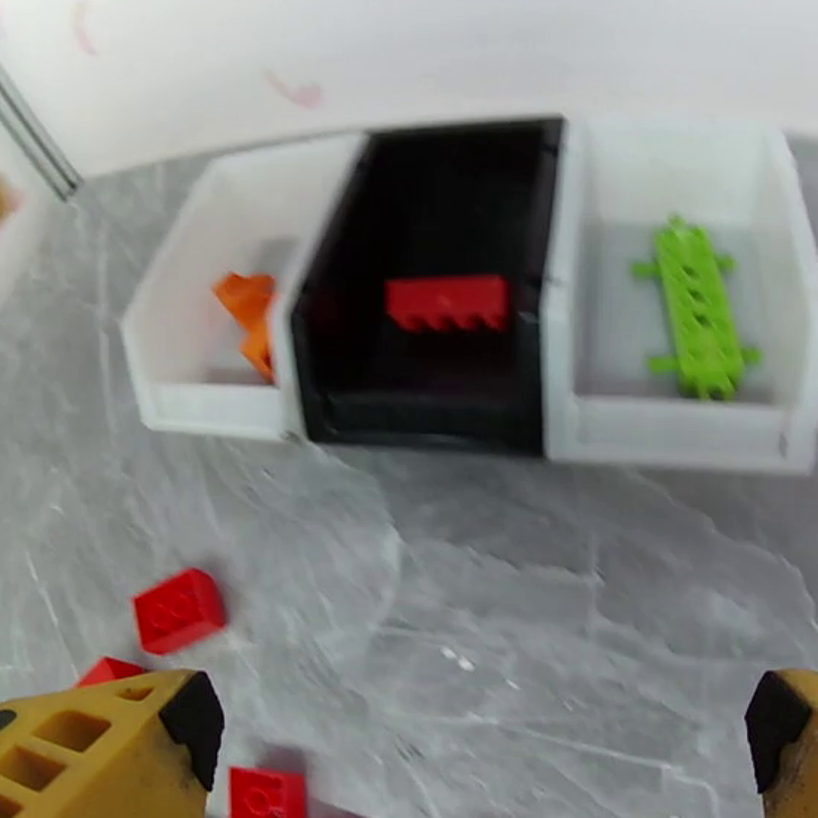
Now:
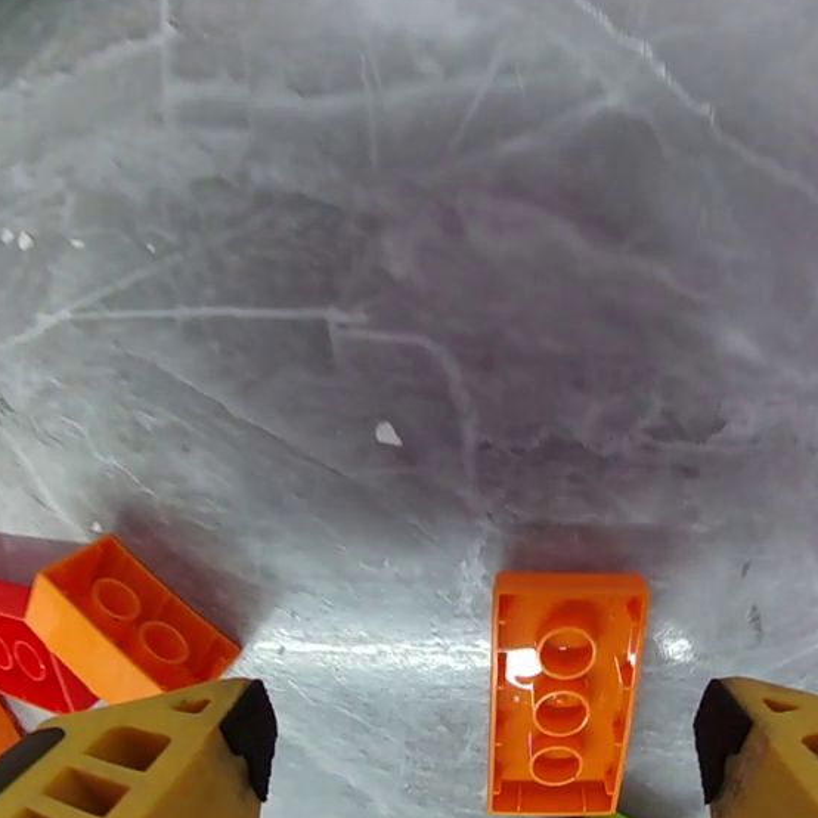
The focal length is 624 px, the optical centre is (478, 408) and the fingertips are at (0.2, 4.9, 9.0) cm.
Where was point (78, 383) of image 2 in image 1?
[492, 761]
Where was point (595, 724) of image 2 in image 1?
out of view
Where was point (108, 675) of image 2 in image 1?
out of view
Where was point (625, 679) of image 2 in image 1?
out of view
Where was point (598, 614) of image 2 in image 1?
out of view
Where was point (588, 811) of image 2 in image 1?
out of view
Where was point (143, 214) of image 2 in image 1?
[566, 685]
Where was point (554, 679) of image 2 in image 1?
out of view
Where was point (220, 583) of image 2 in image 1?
out of view
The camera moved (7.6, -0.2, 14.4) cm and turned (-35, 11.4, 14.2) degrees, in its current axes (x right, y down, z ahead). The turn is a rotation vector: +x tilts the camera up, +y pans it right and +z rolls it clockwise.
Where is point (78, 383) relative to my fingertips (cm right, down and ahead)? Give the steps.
Same point in image 1: (492, 761)
Lens distortion: too large to triangulate
Estimated depth ≈ 13.6 cm
Right of the camera ≈ -10.4 cm
Down from the camera ≈ -0.7 cm
From the fingertips = (right, down, depth) - fingertips = (-10.4, -0.7, 13.6) - (0.2, 4.9, 9.0) = (-10.6, -5.6, 4.6) cm
Would the fingertips close on that exact spot? no
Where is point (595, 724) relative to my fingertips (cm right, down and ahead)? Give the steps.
Same point in image 1: out of view, so can't triangulate
Estimated depth ≈ 12.8 cm
Right of the camera ≈ 2.7 cm
Down from the camera ≈ 7.3 cm
From the fingertips = (right, down, depth) - fingertips = (2.7, 7.3, 12.8) - (0.2, 4.9, 9.0) = (2.5, 2.4, 3.8) cm
Would the fingertips close on that exact spot? no
